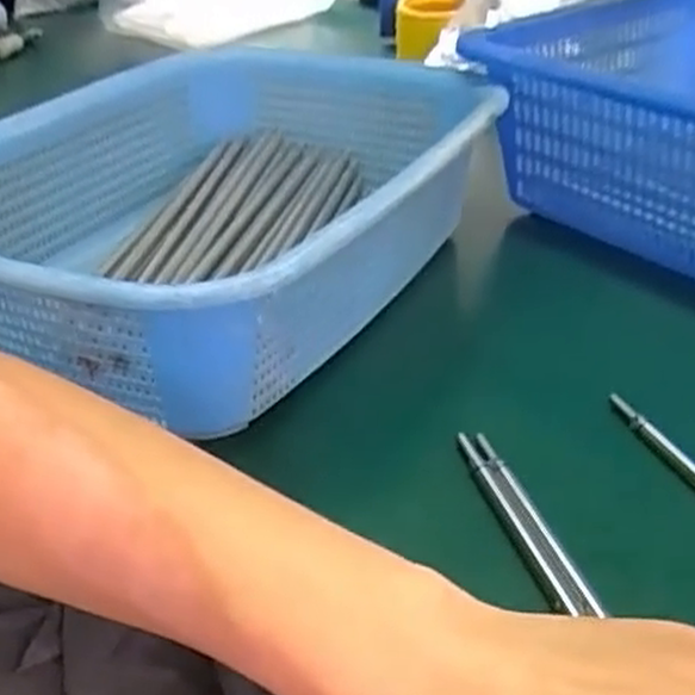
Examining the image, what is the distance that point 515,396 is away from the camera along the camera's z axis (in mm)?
660

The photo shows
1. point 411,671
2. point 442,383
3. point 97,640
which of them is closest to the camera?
point 411,671

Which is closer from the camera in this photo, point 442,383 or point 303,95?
point 303,95

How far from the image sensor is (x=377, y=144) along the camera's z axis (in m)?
0.634

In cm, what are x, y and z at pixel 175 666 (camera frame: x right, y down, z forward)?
(-5.8, 10.8, 30.1)

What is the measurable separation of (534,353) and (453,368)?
0.075 meters

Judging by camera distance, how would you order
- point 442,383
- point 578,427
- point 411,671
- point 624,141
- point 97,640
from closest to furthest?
point 411,671 < point 97,640 < point 624,141 < point 578,427 < point 442,383

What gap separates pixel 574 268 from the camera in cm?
60.2

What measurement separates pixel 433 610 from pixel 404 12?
30.62 inches

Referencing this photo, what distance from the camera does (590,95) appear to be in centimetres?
52.6

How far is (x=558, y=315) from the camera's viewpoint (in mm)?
618

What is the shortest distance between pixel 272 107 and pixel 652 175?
242 millimetres

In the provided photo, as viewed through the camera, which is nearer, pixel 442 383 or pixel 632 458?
pixel 632 458

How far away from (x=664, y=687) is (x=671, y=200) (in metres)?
0.394

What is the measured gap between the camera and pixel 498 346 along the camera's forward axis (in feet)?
2.171

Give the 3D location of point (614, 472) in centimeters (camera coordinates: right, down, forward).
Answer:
(16.8, 8.0, 59.2)

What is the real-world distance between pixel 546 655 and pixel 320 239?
216 millimetres

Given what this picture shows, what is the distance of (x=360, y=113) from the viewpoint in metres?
0.623

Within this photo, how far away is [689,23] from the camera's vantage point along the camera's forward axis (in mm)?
682

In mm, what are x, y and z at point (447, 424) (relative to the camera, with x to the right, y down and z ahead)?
(75, 59, 703)

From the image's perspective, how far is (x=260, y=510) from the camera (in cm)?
25.4

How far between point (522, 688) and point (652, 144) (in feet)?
1.273

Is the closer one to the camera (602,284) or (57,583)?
(57,583)
